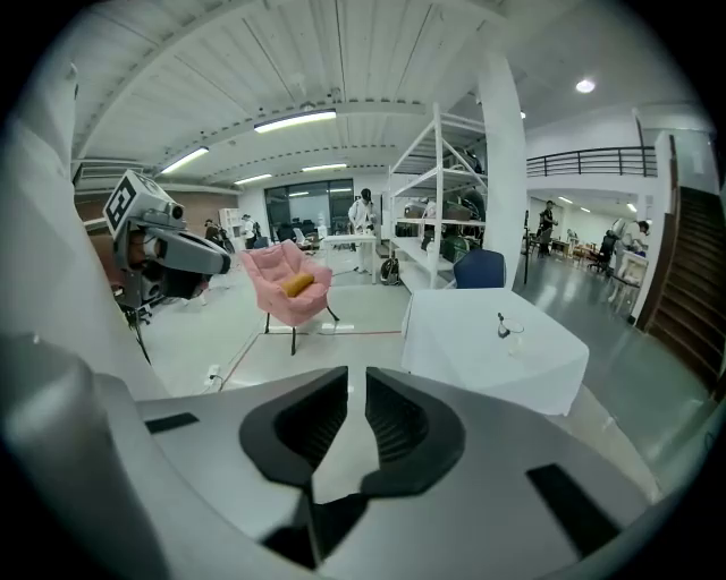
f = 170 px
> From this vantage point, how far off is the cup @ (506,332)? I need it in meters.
~0.420m.
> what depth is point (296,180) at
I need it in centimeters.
~477.8cm.
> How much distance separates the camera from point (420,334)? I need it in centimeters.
~76.2cm.
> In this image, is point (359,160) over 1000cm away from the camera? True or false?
False.
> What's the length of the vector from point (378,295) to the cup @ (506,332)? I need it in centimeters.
~202.4cm.
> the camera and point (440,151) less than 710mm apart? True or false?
False.
